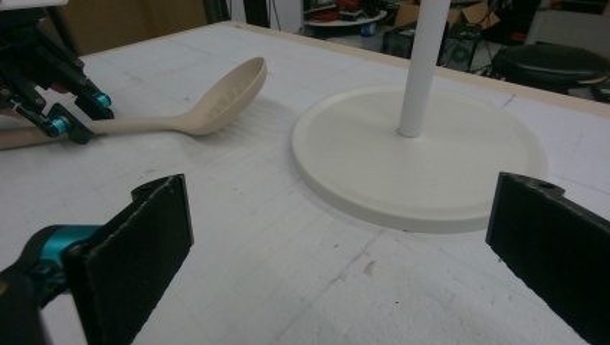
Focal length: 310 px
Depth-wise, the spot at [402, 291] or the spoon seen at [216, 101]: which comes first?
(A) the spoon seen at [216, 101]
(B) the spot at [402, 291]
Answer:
B
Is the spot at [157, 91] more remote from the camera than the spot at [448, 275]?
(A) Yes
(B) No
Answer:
A
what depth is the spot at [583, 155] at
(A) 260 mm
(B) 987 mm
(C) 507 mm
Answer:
A
